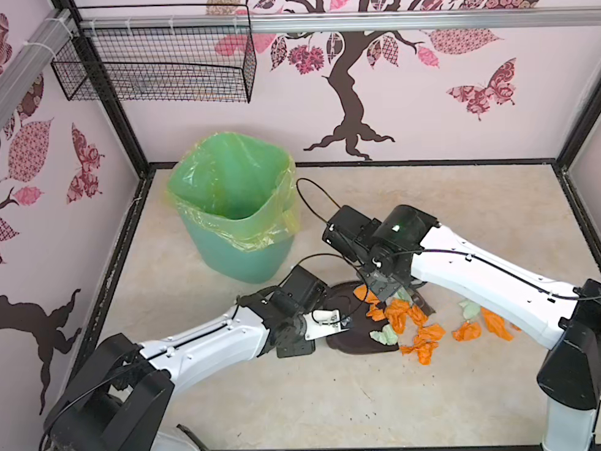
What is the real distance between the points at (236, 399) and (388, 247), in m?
0.51
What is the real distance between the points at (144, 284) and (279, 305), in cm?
45.5
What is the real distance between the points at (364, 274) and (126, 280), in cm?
59.8
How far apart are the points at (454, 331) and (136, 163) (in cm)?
92.7
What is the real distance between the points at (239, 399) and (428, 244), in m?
0.54
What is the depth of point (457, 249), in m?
0.53
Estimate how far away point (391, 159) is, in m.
1.26
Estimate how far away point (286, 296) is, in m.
0.70
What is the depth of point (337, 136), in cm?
121.8
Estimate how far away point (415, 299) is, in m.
0.86
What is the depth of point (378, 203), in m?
1.16
